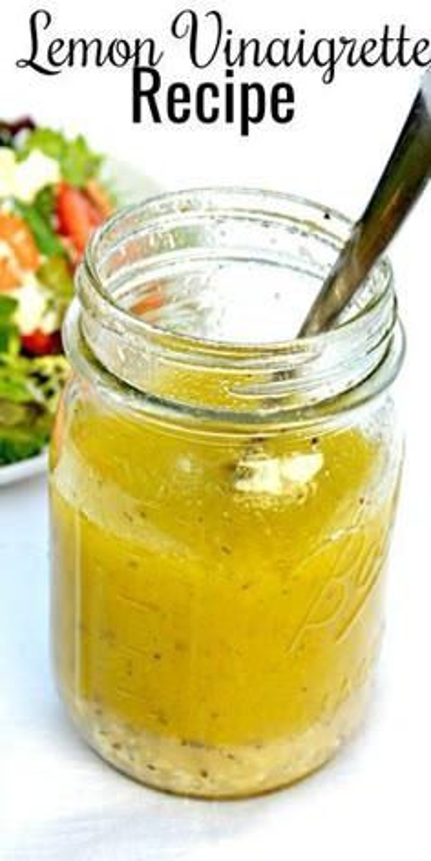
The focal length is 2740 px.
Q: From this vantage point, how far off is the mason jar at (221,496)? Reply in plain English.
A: Seen from the camera, the mason jar at (221,496) lies at a depth of 59.8 centimeters.
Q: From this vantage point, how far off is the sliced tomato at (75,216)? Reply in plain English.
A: Seen from the camera, the sliced tomato at (75,216) lies at a depth of 85.9 centimeters.
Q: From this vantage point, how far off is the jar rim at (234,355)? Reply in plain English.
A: Seen from the camera, the jar rim at (234,355) lies at a depth of 57.7 centimeters.
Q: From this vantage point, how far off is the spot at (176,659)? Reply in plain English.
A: Seen from the camera, the spot at (176,659) lies at a depth of 61.5 centimeters.
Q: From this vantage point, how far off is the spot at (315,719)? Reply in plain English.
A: Seen from the camera, the spot at (315,719) lies at a depth of 63.5 centimeters.
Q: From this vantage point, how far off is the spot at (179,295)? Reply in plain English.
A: Seen from the camera, the spot at (179,295) lies at a depth of 65.9 centimeters.
